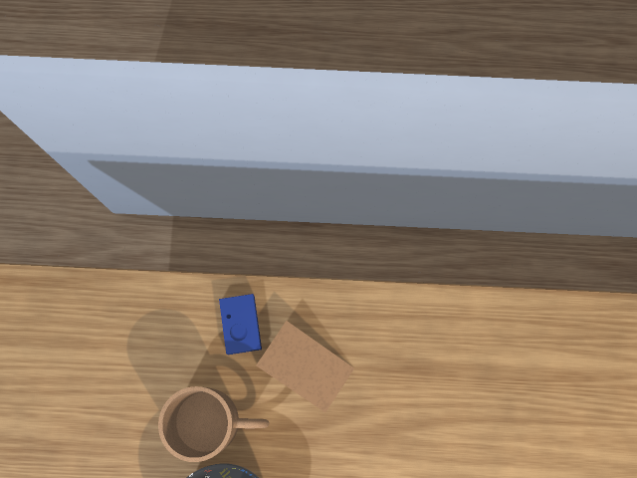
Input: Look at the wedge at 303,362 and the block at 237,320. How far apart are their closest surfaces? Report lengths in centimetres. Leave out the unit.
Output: 0.8
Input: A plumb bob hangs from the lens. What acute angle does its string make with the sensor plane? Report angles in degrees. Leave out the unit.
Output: 79
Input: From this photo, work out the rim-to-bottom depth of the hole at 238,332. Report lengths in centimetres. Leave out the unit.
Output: 0.4
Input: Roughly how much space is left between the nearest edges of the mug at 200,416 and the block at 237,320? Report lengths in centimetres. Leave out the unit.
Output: 4.6
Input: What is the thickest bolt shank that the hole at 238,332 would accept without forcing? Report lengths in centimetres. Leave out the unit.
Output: 2.2
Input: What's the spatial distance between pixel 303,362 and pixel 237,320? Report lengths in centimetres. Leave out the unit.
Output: 9.9
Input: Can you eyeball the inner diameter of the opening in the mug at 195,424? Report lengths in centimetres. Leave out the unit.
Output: 7.6
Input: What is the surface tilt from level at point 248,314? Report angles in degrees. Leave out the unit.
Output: 0
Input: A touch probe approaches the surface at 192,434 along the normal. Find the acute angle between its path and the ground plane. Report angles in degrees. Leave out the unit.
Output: 90
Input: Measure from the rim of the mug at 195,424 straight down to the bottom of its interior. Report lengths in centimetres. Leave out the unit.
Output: 9.2
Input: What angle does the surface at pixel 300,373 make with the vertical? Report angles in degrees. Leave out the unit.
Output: 70
